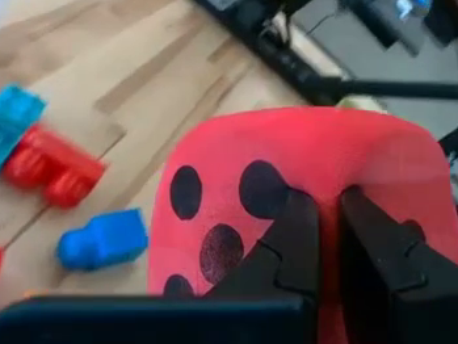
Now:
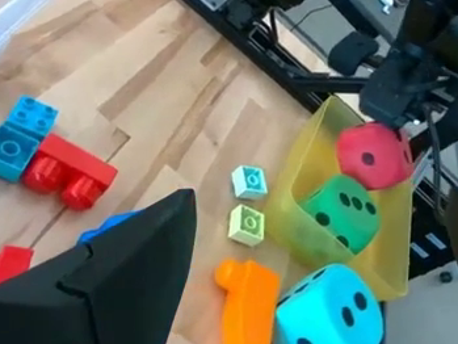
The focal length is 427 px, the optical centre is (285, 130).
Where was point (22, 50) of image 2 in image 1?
[16, 39]
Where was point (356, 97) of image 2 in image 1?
[370, 99]
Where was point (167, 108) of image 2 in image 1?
[168, 105]
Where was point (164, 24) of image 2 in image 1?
[170, 20]
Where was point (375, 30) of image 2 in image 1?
[392, 37]
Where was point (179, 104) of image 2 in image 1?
[181, 102]
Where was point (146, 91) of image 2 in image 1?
[147, 87]
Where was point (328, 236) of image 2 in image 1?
hidden
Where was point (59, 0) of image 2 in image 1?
out of view
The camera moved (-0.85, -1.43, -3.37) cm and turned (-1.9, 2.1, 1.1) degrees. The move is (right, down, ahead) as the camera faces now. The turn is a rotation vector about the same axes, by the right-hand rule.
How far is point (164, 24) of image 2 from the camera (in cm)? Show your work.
Same point in image 1: (170, 20)
Lens distortion: small
Without the rotation = (170, 20) rotated by (1.9, -2.1, -1.1) degrees = (150, 6)
Parallax in y = 6 - 24 = -18 px
Pixels from centre = 6 - 130 = -124 px
Depth = (focal length · move down - pixels from centre · move ahead) / parallax = (427 · (-1.43) - (-124) · (-3.37)) / (-18) = (-610.61 - 417.88) / (-18) = -1028.49 / (-18) = 57.1 cm
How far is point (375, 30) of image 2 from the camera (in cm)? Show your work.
Same point in image 1: (392, 37)
Lens distortion: small
Without the rotation = (392, 37) rotated by (1.9, -2.1, -1.1) degrees = (374, 21)
Parallax in y = 21 - 30 = -9 px, too small to triangulate
Estimated depth ≈ 105.6 cm
